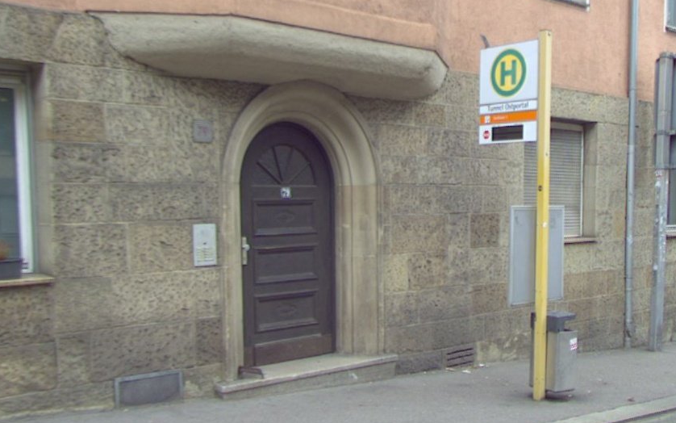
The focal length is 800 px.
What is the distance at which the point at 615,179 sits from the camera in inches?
433

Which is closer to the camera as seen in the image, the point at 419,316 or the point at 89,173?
the point at 89,173

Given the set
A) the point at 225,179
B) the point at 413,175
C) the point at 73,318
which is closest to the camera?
the point at 73,318

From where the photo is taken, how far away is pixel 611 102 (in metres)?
10.9

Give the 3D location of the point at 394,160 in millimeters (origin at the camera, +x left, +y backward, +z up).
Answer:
(-578, -8236, 498)

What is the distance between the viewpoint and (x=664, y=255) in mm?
11100

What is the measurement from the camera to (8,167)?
20.3 ft

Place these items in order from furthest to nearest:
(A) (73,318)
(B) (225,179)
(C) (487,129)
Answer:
(C) (487,129) → (B) (225,179) → (A) (73,318)

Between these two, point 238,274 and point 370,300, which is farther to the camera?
point 370,300

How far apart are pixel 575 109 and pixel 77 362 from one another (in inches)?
275

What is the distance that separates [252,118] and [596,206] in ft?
18.6

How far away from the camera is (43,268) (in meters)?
6.17

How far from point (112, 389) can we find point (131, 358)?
27 centimetres

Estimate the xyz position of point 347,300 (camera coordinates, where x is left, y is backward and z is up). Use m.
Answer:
(-0.10, -8.11, -0.88)

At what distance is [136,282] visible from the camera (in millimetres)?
6436

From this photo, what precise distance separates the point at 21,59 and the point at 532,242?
454 centimetres

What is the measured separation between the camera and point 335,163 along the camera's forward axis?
811cm

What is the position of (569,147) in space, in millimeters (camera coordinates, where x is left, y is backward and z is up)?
(-3098, -10699, 821)

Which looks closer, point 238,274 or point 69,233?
point 69,233

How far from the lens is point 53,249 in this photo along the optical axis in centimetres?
602

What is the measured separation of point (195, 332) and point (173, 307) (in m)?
0.30

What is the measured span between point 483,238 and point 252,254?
117 inches

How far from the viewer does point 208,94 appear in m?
6.87
